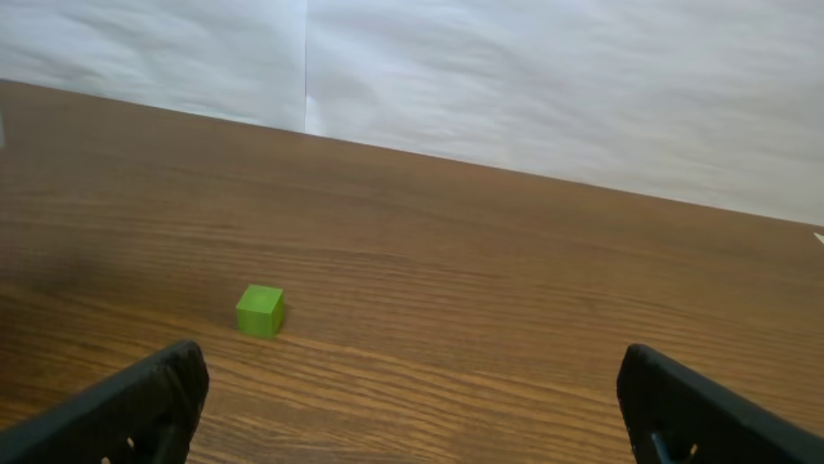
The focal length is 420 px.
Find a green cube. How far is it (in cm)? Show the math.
Location: (259, 311)
Edges: (260, 286), (260, 337)
Size in the image = 337 - 286 = 51 px
Physical size: about 3.7 cm
Depth = focal length * physical size / size in the image = 420 * 3.7 / 51 = 30.5 cm
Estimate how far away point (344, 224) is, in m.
0.45
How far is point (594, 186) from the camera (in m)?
0.64
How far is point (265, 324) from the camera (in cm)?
30.6
